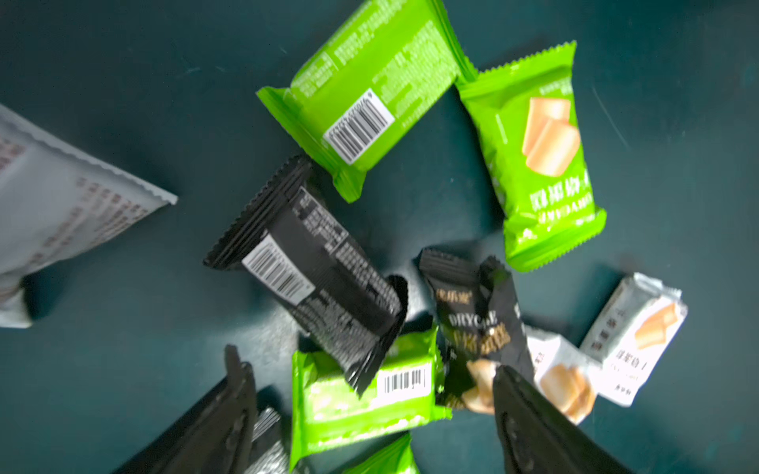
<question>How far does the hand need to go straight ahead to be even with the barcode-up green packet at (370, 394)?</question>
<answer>0.013 m.</answer>
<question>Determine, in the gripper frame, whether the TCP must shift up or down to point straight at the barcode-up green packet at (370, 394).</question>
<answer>Down.</answer>
